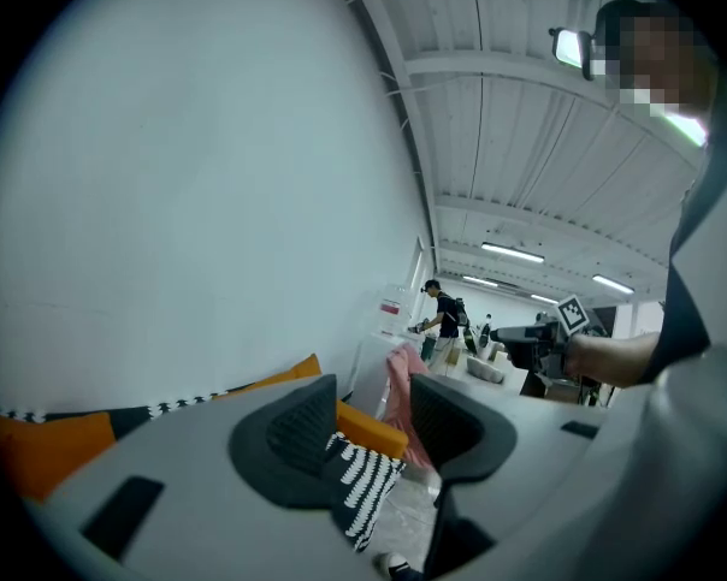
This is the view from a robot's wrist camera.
[request] So how far away from us is point column 396, row 279 in this picture?
Options: 2.29 m | 1.33 m
[reply] 2.29 m
[request] Roughly how far is point column 473, row 304 from point column 217, row 389 in the actual scene?
Options: 3.92 m | 5.81 m | 8.61 m | 12.76 m
[reply] 5.81 m
[request] which of point column 473, row 304 and point column 480, row 253 does the camera see from farther away
Options: point column 473, row 304 | point column 480, row 253
[reply] point column 473, row 304
[request] How far is point column 407, row 215 from me, looking through this camera?
Options: 3.53 m | 2.08 m
[reply] 2.08 m
[request] How far away does point column 217, row 389 sit from the point where this was shot?
Options: 0.54 m | 0.25 m
[reply] 0.54 m
[request] Work out whether point column 527, row 265 or point column 391, row 166 is the more distant one.
Options: point column 391, row 166 | point column 527, row 265
[reply] point column 527, row 265
[request] Point column 396, row 279 to point column 527, row 265, how far?
Options: 1.37 m | 3.54 m | 5.68 m | 2.20 m
[reply] 3.54 m
